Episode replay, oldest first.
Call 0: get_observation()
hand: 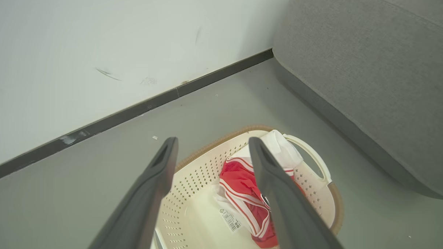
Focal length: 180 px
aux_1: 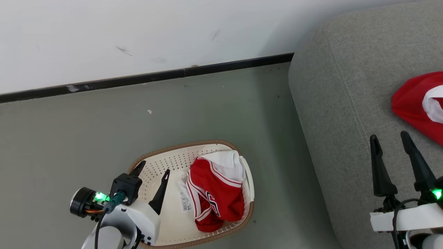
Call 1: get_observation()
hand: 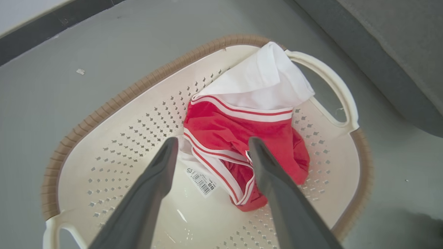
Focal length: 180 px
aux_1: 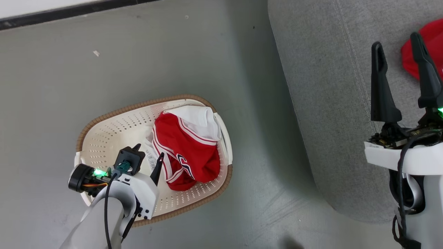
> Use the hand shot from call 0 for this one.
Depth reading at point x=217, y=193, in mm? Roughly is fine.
404 millimeters
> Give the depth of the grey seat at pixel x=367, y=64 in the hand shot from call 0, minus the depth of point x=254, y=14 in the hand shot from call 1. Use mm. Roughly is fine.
-79 millimeters
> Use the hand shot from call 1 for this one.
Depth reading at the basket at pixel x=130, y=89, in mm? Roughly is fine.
165 millimeters
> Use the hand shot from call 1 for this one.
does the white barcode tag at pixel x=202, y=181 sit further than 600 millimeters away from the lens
no
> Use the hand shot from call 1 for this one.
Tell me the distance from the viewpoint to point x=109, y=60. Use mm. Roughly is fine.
325 millimeters
